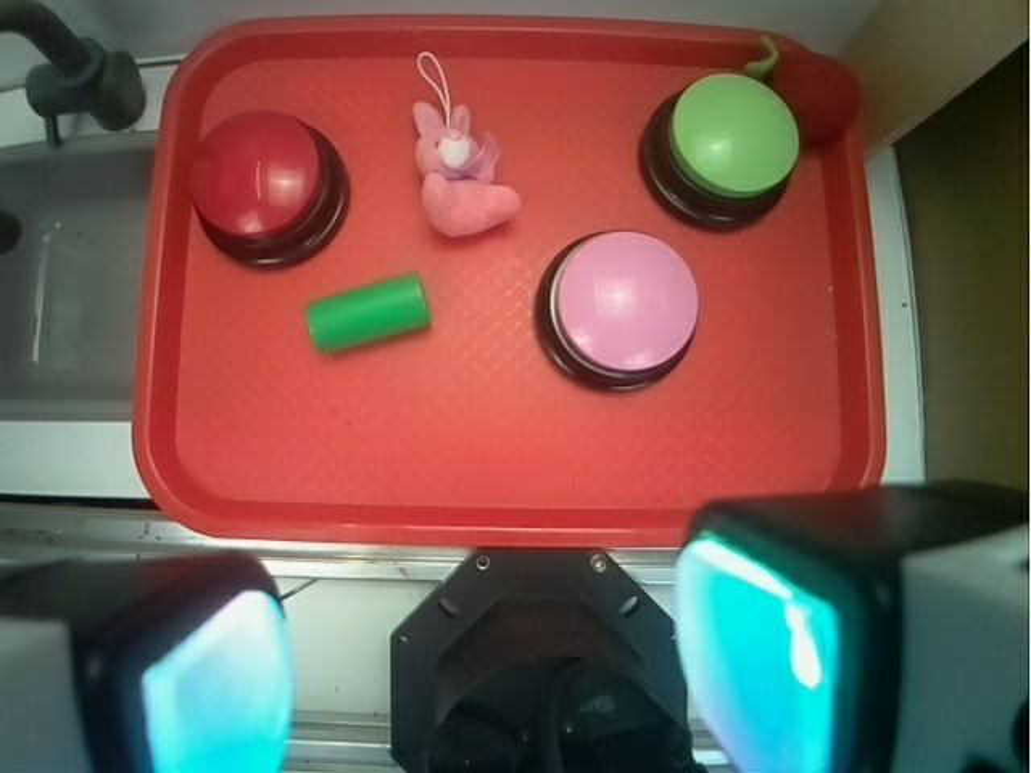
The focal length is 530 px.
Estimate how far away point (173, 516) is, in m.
0.277
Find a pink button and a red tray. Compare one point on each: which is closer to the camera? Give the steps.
Pink button: at (624, 305), depth ≈ 26.6 cm
Red tray: at (484, 466), depth ≈ 29.4 cm
Depths: 26.6 < 29.4
Closer: pink button
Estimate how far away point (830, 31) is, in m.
0.286
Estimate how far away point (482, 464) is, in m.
0.294
